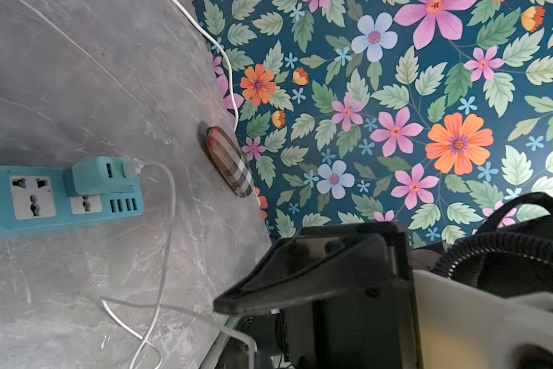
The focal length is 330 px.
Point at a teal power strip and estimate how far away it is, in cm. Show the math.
Location: (32, 201)
Edges: (51, 167), (59, 229)
Size in the image = √((59 − 51)² + (229 − 167)²) = 63 px
True size ≈ 5.2 cm
Depth = focal length × true size ÷ size in the image = 330 × 5.2 ÷ 63 = 27.2 cm
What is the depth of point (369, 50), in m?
0.702
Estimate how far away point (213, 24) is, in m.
0.784
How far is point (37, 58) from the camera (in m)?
0.345
